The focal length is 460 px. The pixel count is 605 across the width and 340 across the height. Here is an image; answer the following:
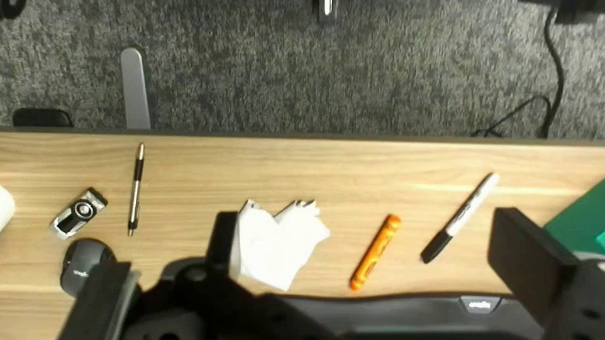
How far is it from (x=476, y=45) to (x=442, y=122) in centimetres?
19.9

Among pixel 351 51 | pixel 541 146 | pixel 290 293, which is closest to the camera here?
pixel 541 146

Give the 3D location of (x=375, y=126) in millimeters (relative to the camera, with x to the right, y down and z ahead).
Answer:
(188, -113, 1210)

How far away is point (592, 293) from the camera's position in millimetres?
103

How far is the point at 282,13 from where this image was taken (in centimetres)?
111.5

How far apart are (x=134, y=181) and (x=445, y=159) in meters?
0.36

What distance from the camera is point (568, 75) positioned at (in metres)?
1.14

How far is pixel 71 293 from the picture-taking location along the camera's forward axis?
58.3cm

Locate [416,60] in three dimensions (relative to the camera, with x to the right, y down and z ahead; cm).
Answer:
(27.5, -26.7, 113.8)

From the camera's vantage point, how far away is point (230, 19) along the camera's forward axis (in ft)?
3.70

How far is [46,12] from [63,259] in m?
0.83

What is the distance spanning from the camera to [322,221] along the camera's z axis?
1.833 feet

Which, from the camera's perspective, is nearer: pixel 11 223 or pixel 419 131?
pixel 11 223

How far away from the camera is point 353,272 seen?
58.7 centimetres

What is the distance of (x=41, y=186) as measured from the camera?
55.8 centimetres

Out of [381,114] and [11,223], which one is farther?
[381,114]

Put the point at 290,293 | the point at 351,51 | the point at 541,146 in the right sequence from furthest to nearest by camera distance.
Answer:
the point at 351,51, the point at 290,293, the point at 541,146

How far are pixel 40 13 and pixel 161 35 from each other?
0.32m

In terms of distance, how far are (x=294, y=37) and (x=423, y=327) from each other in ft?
2.51

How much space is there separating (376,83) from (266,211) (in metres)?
0.70

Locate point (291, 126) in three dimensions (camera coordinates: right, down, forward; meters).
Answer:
(-0.030, -0.114, 1.219)

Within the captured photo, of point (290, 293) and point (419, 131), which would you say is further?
point (419, 131)

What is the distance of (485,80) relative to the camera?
3.780 ft
